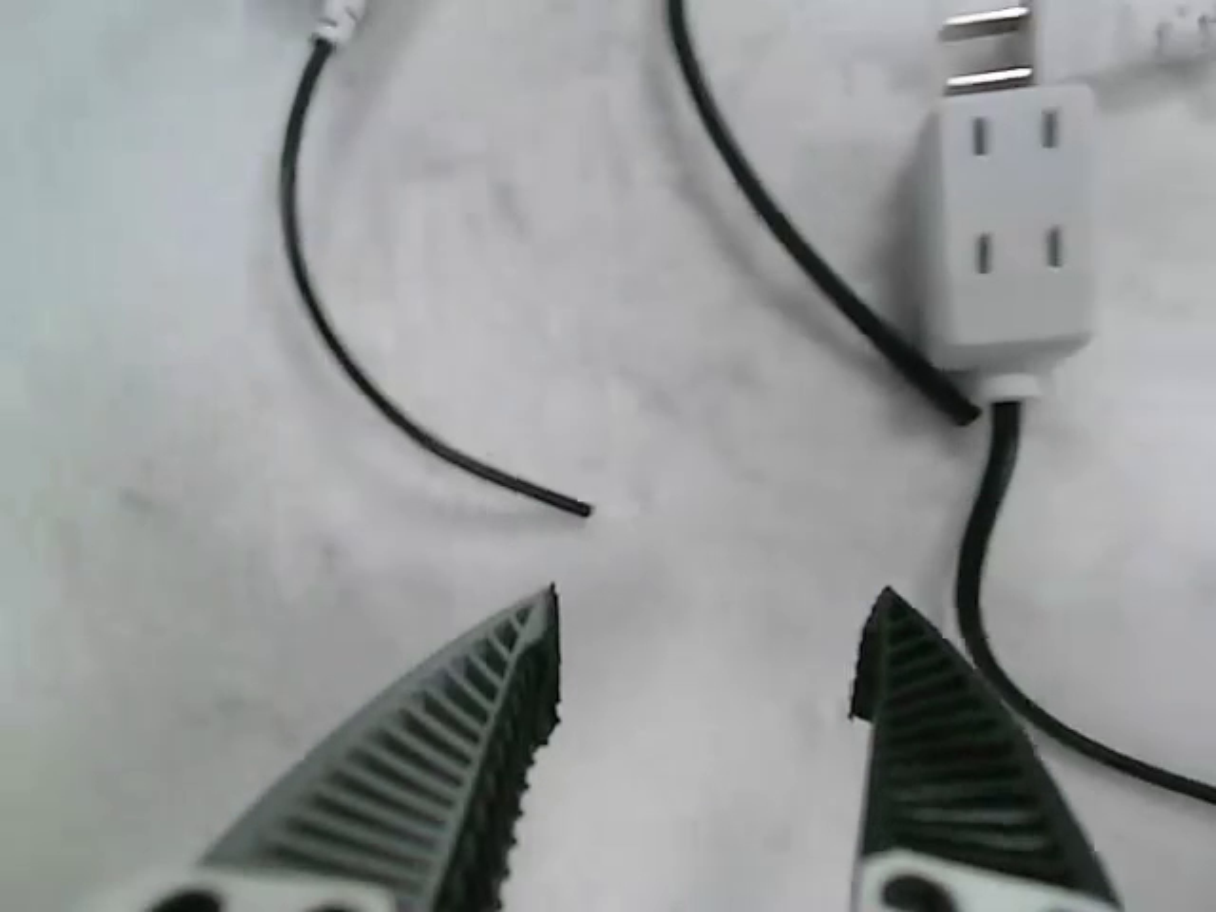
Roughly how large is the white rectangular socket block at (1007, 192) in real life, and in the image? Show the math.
Actual size ≈ 5.3 cm
Edges: (1007, 90), (1007, 375)
Apparent size = 375 - 90 = 285 px
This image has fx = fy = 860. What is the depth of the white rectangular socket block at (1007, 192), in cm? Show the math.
Depth = focal length × actual size / apparent size = 860 × 5.3 / 285 = 16.0 cm
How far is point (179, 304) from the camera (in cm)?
20.7
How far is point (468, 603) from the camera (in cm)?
19.0
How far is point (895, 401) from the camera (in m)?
0.177
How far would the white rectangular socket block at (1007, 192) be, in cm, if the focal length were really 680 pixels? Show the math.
Depth = focal length × actual size / apparent size = 680 × 5.3 / 285 = 12.6 cm
